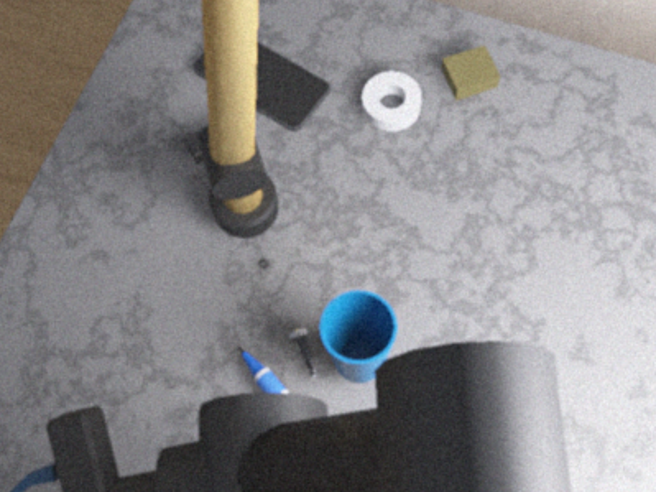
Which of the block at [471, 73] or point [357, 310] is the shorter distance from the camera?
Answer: point [357, 310]
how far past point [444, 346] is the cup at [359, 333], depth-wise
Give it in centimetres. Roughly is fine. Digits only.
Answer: 47
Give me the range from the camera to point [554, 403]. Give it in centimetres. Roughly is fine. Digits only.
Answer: 47
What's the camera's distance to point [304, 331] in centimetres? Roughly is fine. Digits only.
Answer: 93
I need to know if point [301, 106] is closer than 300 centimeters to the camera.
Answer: yes
